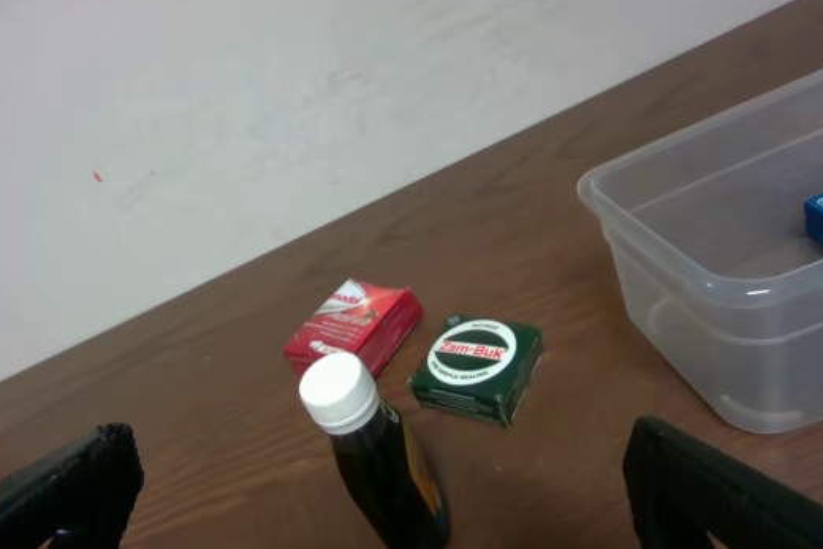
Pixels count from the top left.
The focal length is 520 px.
(1) In the frame, is the bottle @ <391, 486> left or right of the gripper jaws?
Solution: Right.
(2) In the camera frame, which vertical direction should the end effector take to move away from the bottle @ <391, 486>: up or down?
Solution: Up.
(3) Would 0.05 metres of travel straight ahead put the fingertips short of the bottle @ <391, 486>? Answer yes or no.
Solution: Yes.
